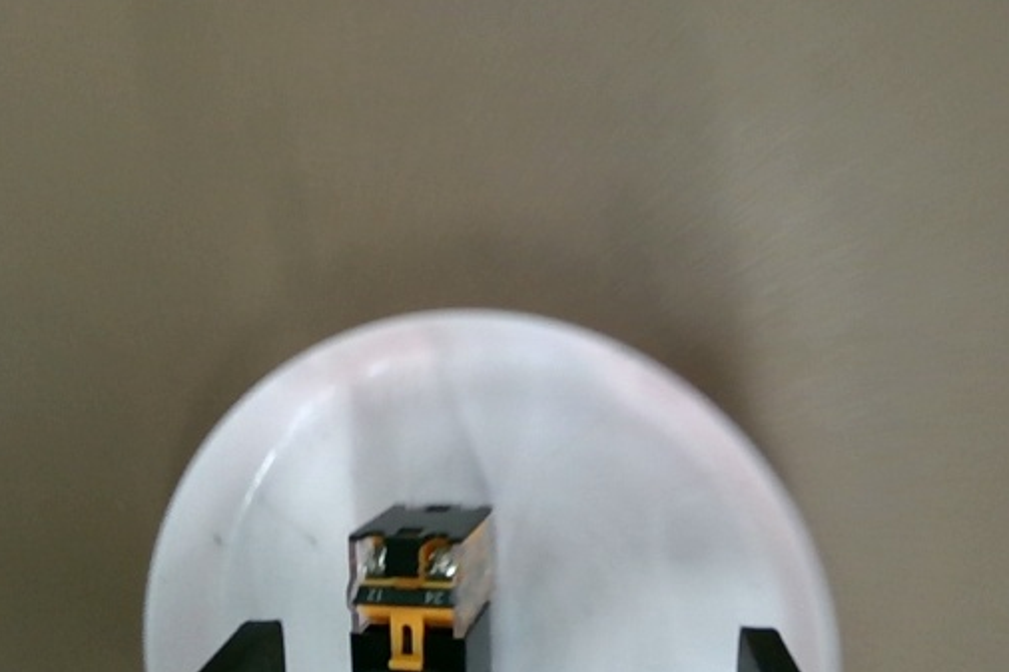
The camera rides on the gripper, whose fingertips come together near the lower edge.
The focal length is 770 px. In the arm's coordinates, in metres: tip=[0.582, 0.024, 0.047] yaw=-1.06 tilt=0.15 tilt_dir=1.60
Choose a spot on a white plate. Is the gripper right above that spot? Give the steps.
White plate: at (651, 539)
Spot straight below the gripper: (549, 577)
Offset right in the picture ≈ 0.027 m
Offset up in the picture ≈ 0.011 m
Picture right, in the arm's axes = (cos(yaw), sin(yaw)) = (cos(-1.06), sin(-1.06)) = (0.489, -0.872)
Picture up, in the arm's axes = (-sin(yaw), cos(yaw)) = (0.872, 0.489)
Move = offset right · picture right + offset up · picture up = 0.027 · (0.489, -0.872) + 0.011 · (0.872, 0.489) = (0.023, -0.018) m
Goal = tip + move = (0.582, 0.024) + (0.023, -0.018) = (0.605, 0.006) m
Distance to move = √(0.023² + (-0.018)²) = 0.029 m
Lined up (within 0.02 m)? 0.029 ≥ 0.02, so no
